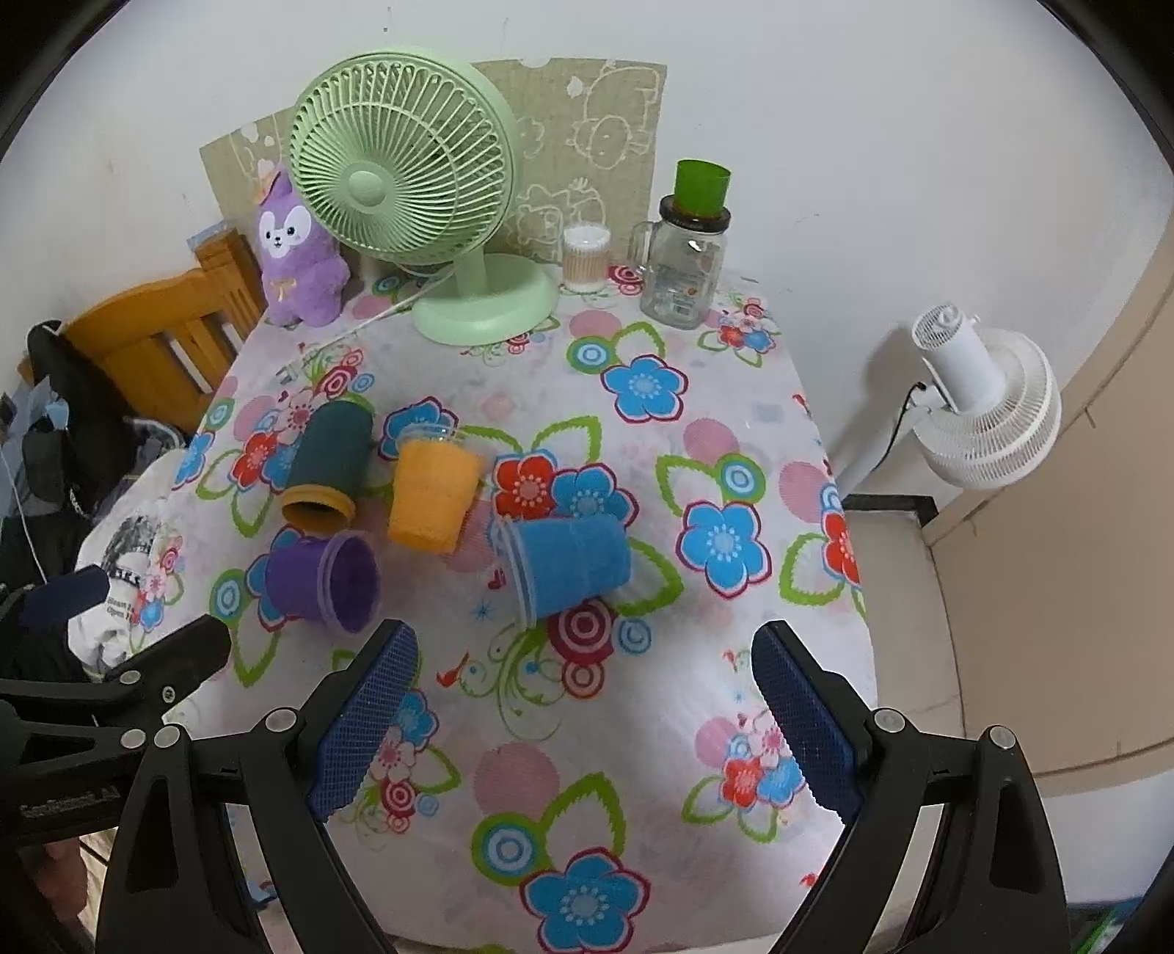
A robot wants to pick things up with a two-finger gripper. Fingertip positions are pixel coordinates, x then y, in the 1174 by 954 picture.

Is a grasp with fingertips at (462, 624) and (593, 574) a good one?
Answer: No

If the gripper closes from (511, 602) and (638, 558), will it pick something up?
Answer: Yes

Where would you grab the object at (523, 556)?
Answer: [[504, 575], [637, 553]]

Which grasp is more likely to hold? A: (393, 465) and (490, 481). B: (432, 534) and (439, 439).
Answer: A

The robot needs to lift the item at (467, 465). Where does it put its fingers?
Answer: [[384, 497], [484, 505]]

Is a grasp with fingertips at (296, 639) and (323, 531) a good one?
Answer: Yes

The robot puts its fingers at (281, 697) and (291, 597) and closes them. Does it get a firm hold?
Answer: No

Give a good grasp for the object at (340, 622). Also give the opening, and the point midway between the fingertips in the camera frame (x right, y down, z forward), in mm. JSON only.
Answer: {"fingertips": [[298, 639], [333, 528]], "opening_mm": 88, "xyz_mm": [-193, 59, 281]}

